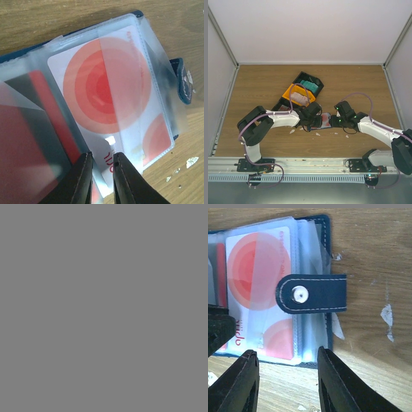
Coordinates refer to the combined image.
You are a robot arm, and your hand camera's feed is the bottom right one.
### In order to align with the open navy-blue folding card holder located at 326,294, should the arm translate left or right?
right

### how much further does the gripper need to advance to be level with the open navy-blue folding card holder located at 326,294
~2.7 cm

